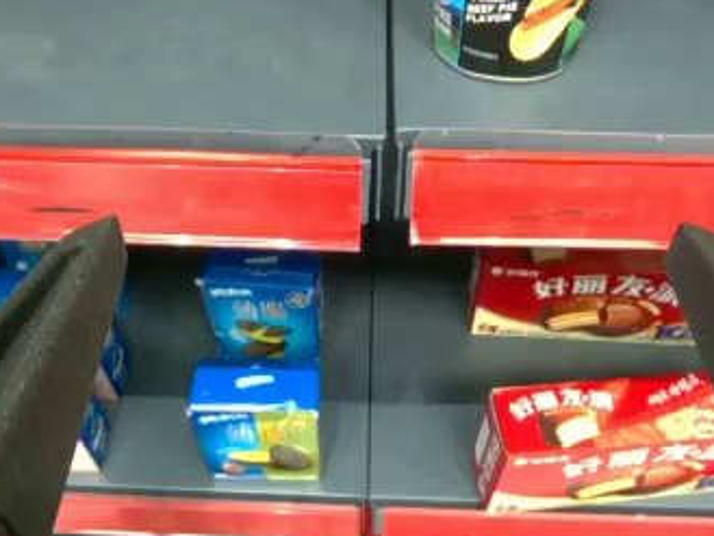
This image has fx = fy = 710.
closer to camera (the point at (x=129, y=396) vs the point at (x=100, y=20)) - The point at (x=100, y=20)
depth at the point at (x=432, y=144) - 28.8 centimeters
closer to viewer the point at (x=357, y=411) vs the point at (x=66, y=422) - The point at (x=66, y=422)
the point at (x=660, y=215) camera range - 28.7 centimeters
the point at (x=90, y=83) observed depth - 30.9 centimeters
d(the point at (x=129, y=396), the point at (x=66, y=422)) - 57.1 centimeters
